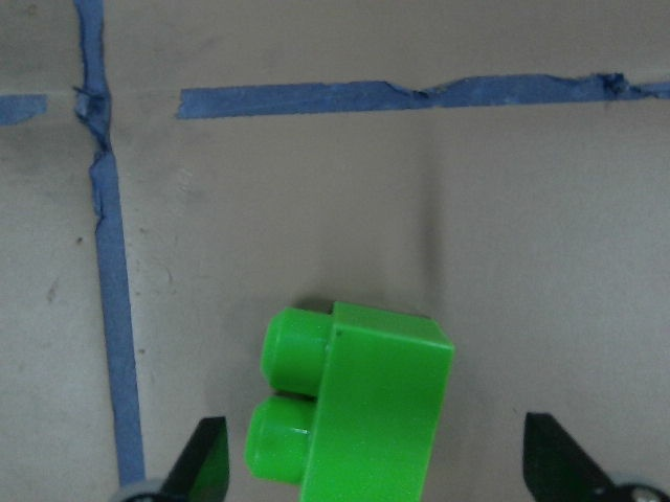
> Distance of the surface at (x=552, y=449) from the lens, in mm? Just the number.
125
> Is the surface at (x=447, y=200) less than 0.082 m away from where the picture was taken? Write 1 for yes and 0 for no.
0
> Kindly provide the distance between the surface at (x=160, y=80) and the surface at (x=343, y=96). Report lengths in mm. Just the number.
63
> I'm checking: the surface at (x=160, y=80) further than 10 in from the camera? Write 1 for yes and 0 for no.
0
